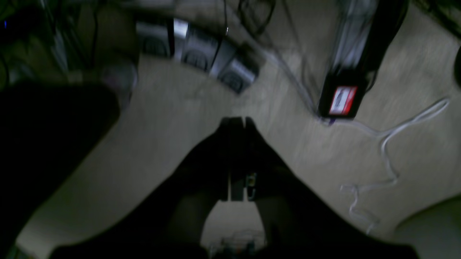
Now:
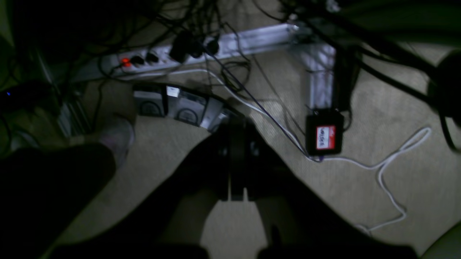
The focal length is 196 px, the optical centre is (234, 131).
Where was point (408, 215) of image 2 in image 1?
[400, 181]
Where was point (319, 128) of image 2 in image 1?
[339, 88]
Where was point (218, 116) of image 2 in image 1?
[230, 63]
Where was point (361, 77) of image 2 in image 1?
[399, 34]
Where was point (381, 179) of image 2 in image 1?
[384, 147]
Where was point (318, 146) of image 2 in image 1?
[333, 108]
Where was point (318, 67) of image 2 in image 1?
[356, 12]
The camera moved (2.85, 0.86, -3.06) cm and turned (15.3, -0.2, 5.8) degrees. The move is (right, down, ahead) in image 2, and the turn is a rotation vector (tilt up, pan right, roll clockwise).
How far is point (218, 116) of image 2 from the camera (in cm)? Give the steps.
Same point in image 1: (230, 63)
Lens distortion: small
Without the rotation = (230, 63) rotated by (-15.3, 0.2, -5.8) degrees = (227, 118)
Shift in x = 227 - 218 = 9 px, too small to triangulate
Estimated depth ~ 61.7 cm
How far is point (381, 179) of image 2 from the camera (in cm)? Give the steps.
Same point in image 1: (384, 147)
Lens distortion: small
Without the rotation = (384, 147) rotated by (-15.3, 0.2, -5.8) degrees = (396, 186)
Shift in x = 396 - 381 = 15 px
Pixels from centre = 396 - 234 = 162 px
Depth = (focal length * move right - pixels from centre * move ahead) / shift = (196 * 2.85 - 162 * (-3.06)) / 15 = (558.6 - (-495.72)) / 15 = 1054.32 / 15 = 70.3 cm
